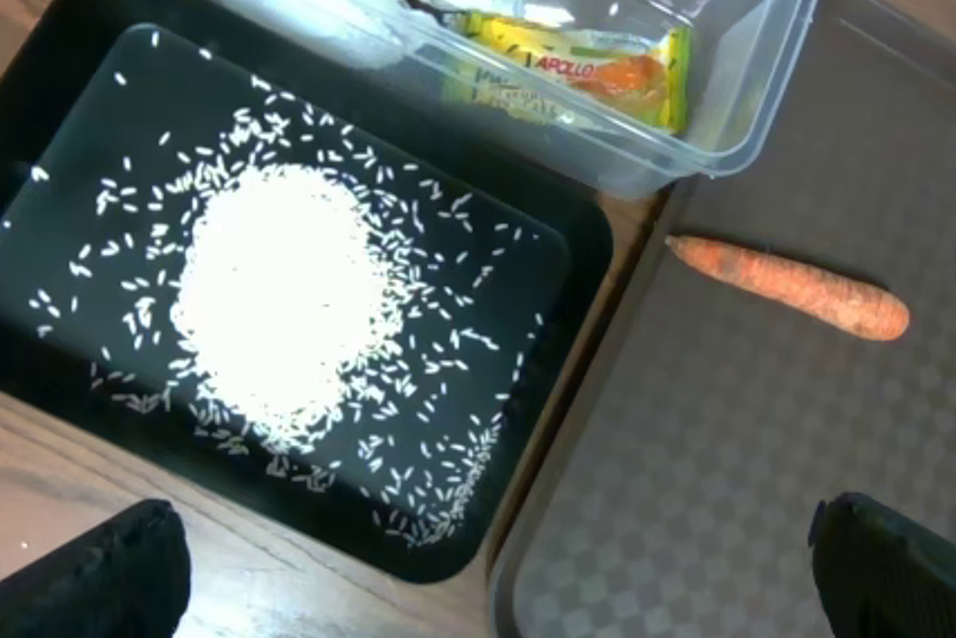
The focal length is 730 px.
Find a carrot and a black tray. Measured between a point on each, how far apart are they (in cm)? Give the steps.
Carrot: pixel (840, 301), depth ≈ 38.1 cm
Black tray: pixel (139, 66), depth ≈ 35.2 cm
Offset in the image plane ≈ 37.3 cm
Depth offset = 38.1 − 35.2 = 2.9 cm
Straight-line distance = √(offset in the image plane² + depth offset²) = √(37.3² + 2.9²) = 37.4 cm
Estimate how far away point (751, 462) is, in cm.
37.3
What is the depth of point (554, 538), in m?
0.352
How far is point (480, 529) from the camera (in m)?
0.335
